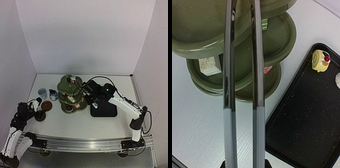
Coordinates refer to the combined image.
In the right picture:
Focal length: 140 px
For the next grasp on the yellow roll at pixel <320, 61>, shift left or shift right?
right
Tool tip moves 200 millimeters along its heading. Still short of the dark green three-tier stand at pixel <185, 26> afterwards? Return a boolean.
false
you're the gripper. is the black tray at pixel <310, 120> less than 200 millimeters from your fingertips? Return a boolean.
false
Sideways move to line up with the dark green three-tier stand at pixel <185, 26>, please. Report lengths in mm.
left by 66 millimeters
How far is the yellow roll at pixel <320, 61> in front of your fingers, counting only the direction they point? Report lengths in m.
around 0.268 meters
